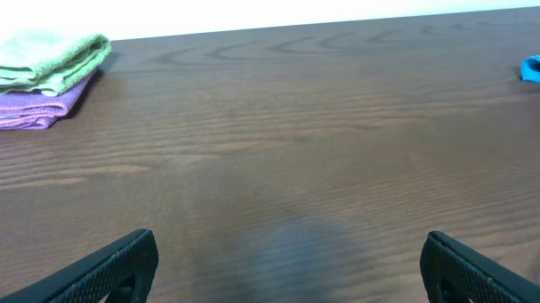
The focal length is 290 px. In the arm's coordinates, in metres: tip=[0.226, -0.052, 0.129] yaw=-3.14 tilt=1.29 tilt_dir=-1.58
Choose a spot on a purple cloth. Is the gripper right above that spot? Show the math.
Purple cloth: pixel (30, 110)
Spot straight below the gripper: below the picture
Error right in the picture ~ -0.302 m
Error up in the picture ~ 0.228 m
Picture right, in the arm's axes = (cos(yaw), sin(yaw)) = (cos(-3.14), sin(-3.14)) = (-1.000, -0.002)
Picture up, in the arm's axes = (-sin(yaw), cos(yaw)) = (0.002, -1.000)
Move = error right * picture right + error up * picture up = -0.302 * (-1.000, -0.002) + 0.228 * (0.002, -1.000) = (0.302, -0.227) m
New position = tip + move = (0.226, -0.052) + (0.302, -0.227) = (0.528, -0.279) m
Distance to move = sqrt(0.302**2 + (-0.227)**2) = 0.378 m
Lined up (within 0.02 m)? 0.378 >= 0.02, so no
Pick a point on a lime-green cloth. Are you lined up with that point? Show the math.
Lime-green cloth: pixel (48, 59)
Spot straight below the gripper: below the picture
Error right in the picture ~ -0.288 m
Error up in the picture ~ 0.275 m
Picture right, in the arm's axes = (cos(yaw), sin(yaw)) = (cos(-3.14), sin(-3.14)) = (-1.000, -0.002)
Picture up, in the arm's axes = (-sin(yaw), cos(yaw)) = (0.002, -1.000)
Move = error right * picture right + error up * picture up = -0.288 * (-1.000, -0.002) + 0.275 * (0.002, -1.000) = (0.289, -0.274) m
New position = tip + move = (0.226, -0.052) + (0.289, -0.274) = (0.515, -0.326) m
Distance to move = sqrt(0.289**2 + (-0.274)**2) = 0.398 m
Lined up (within 0.02 m)? 0.398 >= 0.02, so no
